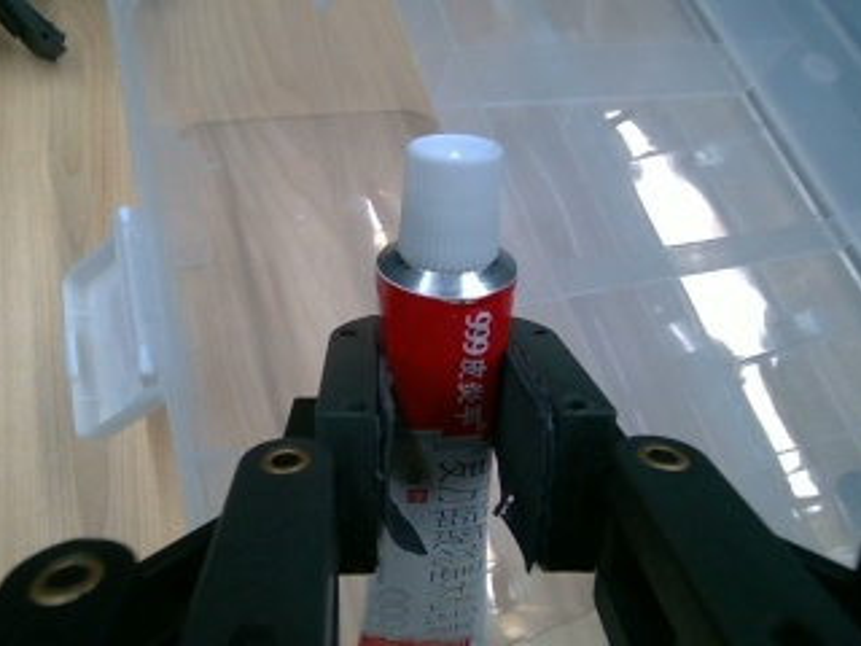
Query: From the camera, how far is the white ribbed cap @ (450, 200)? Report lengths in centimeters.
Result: 8.2 cm
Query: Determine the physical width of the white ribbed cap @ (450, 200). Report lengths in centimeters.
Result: 1.4 cm
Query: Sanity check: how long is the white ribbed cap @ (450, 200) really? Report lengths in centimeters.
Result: 1.9 cm
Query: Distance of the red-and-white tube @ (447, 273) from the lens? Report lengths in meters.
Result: 0.086 m
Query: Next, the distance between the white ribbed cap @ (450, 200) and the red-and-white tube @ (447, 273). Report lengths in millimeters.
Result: 11 mm
